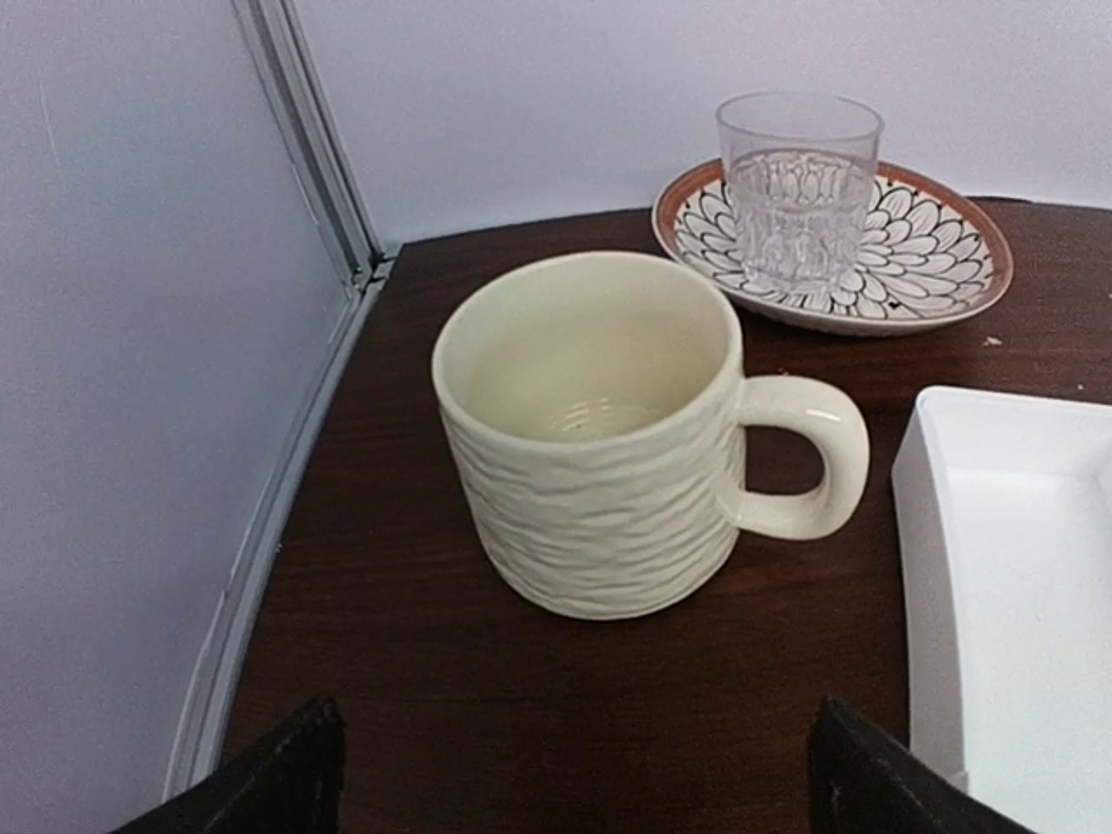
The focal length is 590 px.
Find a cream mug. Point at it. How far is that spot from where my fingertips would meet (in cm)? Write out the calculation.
Where the fingertips would meet: at (578, 737), depth ≈ 9.3 cm
Cream mug: at (596, 398), depth ≈ 22.1 cm
Forward = object depth - fingertip depth = 22.1 - 9.3 = 12.8 cm
Right of the fingertips ≈ 0.8 cm
Down from the fingertips ≈ -6.7 cm
Distance = √(forward² + right² + down²) = √(12.8² + 0.8² + (-6.7)²) = 14.5 cm
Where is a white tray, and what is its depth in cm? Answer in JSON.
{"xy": [1001, 476], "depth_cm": 19.5}
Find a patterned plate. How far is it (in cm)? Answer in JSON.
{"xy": [932, 268], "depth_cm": 28.7}
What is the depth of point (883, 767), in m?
0.066
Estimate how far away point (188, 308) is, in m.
0.260
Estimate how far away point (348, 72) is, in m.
0.348
